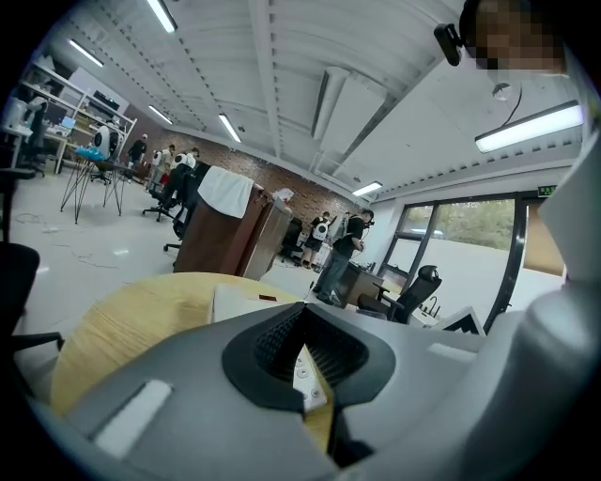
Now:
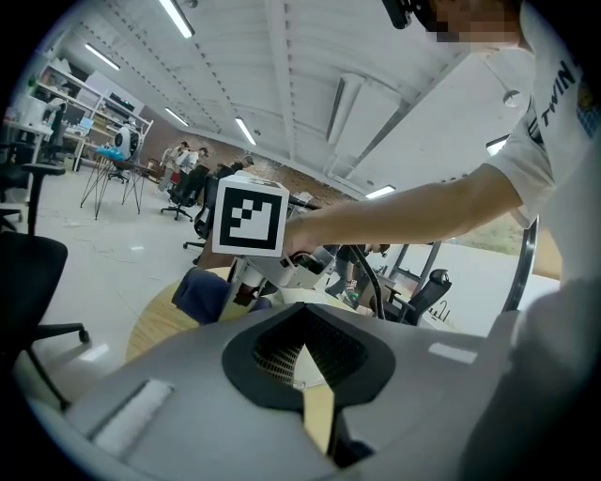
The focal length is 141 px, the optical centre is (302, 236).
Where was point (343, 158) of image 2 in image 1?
[329, 154]
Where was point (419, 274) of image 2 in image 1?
[407, 270]
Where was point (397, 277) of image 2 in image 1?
[386, 274]
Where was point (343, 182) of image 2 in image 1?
[329, 179]
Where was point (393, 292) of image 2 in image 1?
[382, 290]
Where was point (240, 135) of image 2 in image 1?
[225, 132]
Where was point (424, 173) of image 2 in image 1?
[411, 169]
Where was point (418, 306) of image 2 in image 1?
[407, 304]
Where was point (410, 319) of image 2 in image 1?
[400, 317]
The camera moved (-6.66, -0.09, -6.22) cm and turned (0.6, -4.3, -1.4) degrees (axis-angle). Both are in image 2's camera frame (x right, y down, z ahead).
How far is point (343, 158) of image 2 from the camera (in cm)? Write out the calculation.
Same point in image 1: (329, 154)
Lens distortion: too large to triangulate
Depth ≈ 308.2 cm
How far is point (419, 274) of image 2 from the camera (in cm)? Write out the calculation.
Same point in image 1: (407, 270)
Lens distortion: too large to triangulate
Depth ≈ 241.5 cm
